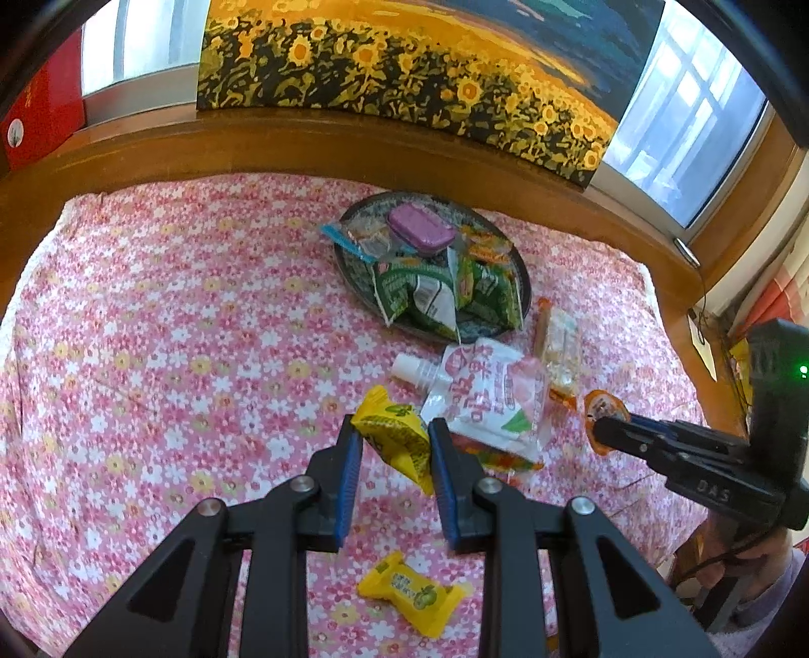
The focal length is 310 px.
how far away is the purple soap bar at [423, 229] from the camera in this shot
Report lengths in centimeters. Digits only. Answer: 25.6
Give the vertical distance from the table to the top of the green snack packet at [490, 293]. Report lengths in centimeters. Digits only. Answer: 3.8
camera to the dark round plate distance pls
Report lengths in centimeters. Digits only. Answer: 22.5
